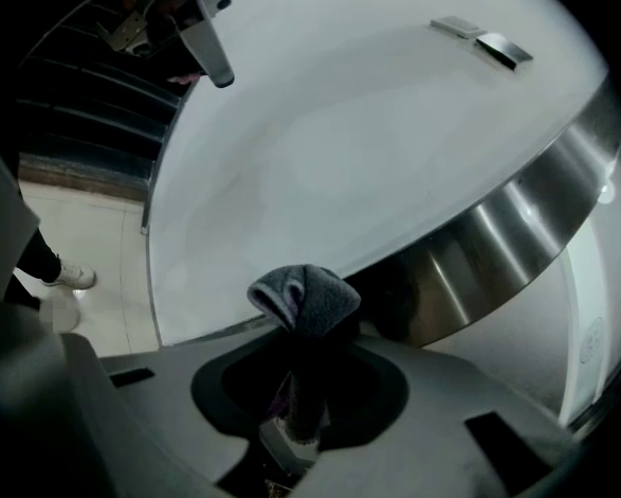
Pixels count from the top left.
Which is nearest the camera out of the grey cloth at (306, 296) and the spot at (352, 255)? the grey cloth at (306, 296)
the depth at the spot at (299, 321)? 9.6 centimeters
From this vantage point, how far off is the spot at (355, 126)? 17.6 centimeters
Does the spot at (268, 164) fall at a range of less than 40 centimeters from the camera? yep
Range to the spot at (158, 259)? 52.6 centimeters
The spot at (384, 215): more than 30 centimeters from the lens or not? nope
